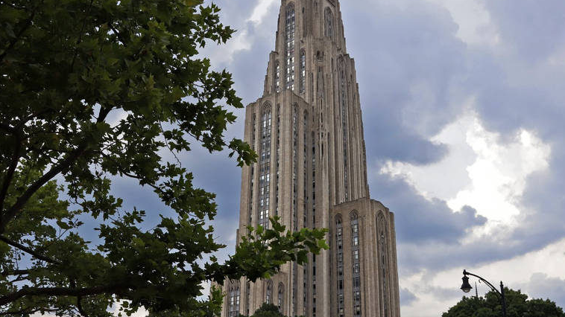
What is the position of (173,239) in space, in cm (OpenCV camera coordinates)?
(-184, 137, 874)

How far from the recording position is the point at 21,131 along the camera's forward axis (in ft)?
26.6

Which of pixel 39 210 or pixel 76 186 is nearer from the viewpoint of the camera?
pixel 76 186

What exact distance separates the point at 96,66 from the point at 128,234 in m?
4.15

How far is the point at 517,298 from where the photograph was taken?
163 ft

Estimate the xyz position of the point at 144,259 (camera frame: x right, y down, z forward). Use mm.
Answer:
(-2204, 1608, 8270)

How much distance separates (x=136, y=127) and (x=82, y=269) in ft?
8.90

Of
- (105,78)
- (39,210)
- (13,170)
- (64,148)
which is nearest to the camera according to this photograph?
(105,78)

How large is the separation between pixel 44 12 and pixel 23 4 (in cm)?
58

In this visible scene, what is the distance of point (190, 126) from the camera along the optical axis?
10.6m

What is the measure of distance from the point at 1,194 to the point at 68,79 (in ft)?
8.61

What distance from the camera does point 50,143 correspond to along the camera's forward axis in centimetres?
864

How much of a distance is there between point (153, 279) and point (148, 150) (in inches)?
108

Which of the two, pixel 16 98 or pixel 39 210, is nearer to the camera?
pixel 16 98

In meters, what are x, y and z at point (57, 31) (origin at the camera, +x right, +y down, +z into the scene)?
(-3.11, -1.75, 7.12)

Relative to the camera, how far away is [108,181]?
38.7 ft

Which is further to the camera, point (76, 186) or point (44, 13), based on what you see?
point (76, 186)

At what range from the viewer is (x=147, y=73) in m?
8.48

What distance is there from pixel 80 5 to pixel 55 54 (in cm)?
87

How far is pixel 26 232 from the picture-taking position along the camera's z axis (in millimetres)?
13852

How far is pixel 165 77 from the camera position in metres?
8.51

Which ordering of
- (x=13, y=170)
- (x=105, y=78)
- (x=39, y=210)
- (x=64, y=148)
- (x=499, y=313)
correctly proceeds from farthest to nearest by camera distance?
(x=499, y=313) → (x=39, y=210) → (x=64, y=148) → (x=13, y=170) → (x=105, y=78)

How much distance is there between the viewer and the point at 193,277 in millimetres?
8476
